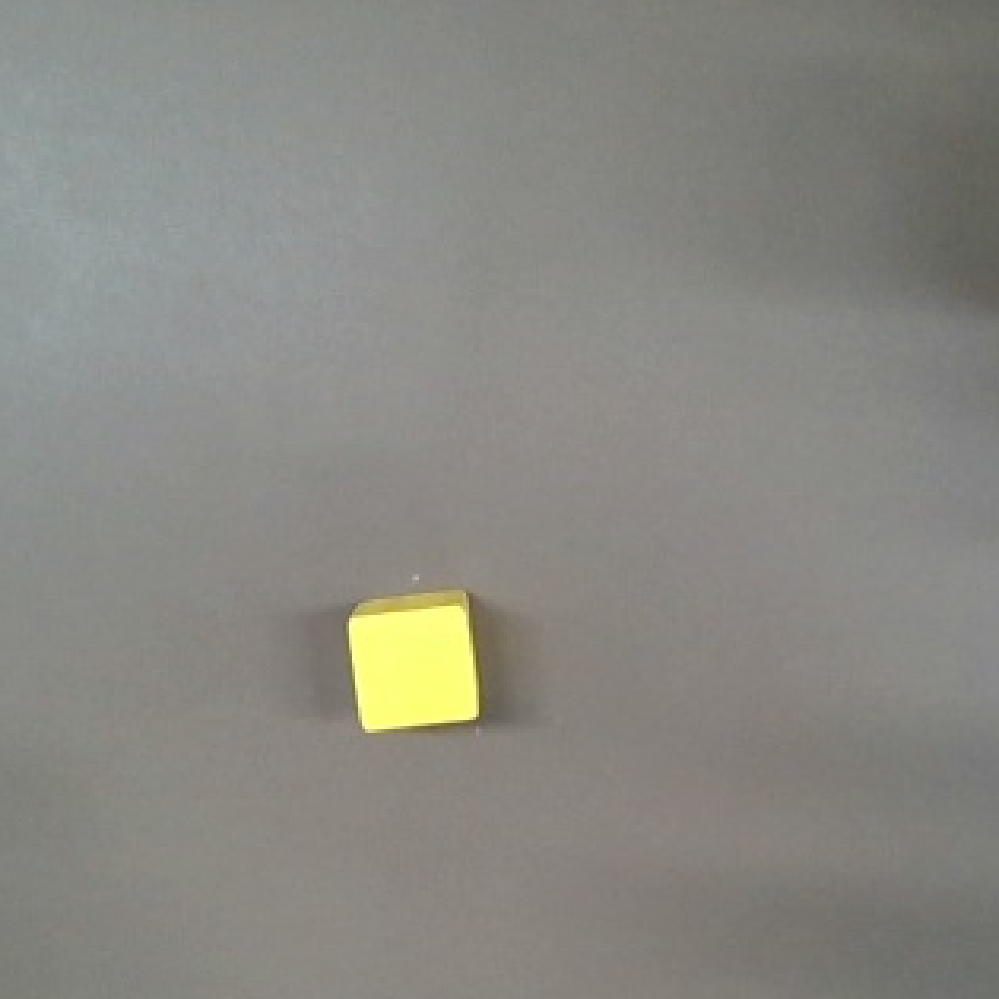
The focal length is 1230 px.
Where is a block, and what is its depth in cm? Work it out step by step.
Pixel: (410, 667)
Endpoints: (408, 593), (421, 728)
Apparent size = √((421 - 408)² + (728 - 593)²) = 136 px
Actual size ≈ 5.8 cm
Distance from the camera = focal length × actual size / apparent size = 1230 × 5.8 / 136 = 52.5 cm
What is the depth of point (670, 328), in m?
0.534
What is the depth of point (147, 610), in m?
0.562
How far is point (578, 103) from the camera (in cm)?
51.8
